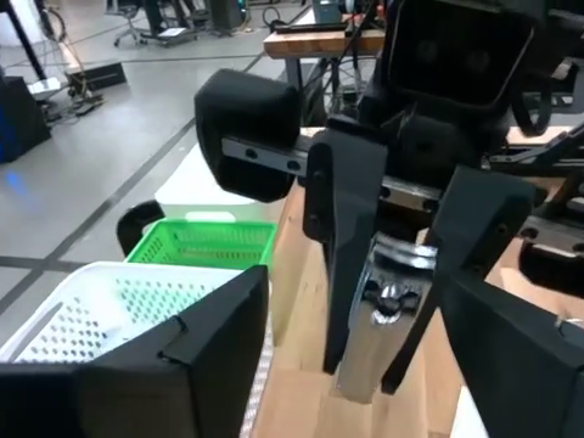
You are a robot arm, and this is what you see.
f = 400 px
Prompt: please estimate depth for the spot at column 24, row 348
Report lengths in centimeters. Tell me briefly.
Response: About 32.6 cm from the camera.

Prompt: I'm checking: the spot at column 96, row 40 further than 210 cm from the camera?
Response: yes

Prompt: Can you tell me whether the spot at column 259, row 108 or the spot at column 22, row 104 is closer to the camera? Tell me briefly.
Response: The spot at column 259, row 108 is nearer.

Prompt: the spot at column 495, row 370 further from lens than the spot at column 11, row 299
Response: no

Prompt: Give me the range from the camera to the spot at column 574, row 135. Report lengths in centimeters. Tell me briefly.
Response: It's 54.2 cm away.

